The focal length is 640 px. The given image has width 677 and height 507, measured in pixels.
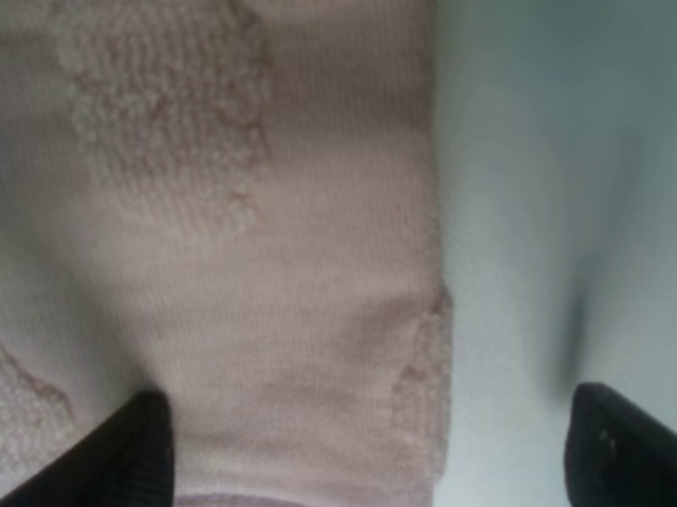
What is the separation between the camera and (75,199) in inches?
4.16

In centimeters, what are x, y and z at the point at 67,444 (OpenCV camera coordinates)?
(-5.5, 3.7, 12.8)

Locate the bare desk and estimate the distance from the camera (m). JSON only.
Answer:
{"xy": [529, 158], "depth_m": 0.108}

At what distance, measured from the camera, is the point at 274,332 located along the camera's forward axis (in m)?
0.119

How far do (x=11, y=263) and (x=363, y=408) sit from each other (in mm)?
69

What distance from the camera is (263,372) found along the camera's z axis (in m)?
0.123

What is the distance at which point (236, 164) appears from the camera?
0.104m

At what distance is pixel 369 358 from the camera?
123 mm

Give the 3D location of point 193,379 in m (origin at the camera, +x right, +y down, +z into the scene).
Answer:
(-0.029, 0.023, 0.123)

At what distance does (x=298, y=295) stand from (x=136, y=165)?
0.117 ft

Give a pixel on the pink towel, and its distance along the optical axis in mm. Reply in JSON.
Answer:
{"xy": [264, 264], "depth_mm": 113}

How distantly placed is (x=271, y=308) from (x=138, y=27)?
0.051 metres

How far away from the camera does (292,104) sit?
101 mm

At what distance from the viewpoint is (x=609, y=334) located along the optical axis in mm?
124

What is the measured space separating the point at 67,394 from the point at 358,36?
85 mm

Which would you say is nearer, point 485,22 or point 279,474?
point 485,22

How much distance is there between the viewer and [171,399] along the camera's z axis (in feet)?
0.410
